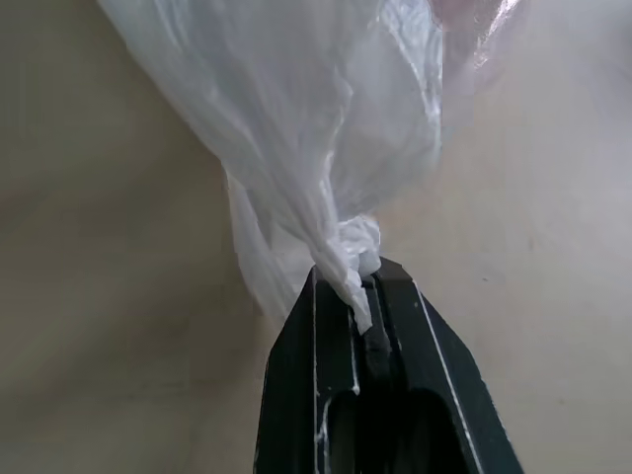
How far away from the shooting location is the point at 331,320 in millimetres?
65

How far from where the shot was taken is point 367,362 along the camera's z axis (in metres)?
0.061

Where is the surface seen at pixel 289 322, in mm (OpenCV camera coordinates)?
(-4, 15, 67)

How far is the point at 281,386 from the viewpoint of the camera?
5.8 centimetres

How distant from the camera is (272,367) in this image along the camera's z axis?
2.37 inches

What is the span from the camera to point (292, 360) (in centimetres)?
6.0

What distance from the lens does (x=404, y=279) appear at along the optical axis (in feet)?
0.238

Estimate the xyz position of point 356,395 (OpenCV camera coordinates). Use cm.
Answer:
(0.7, 2.3, 5.6)

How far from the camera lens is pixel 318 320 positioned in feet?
0.214

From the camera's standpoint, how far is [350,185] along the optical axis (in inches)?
2.97

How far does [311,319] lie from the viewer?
0.215 feet
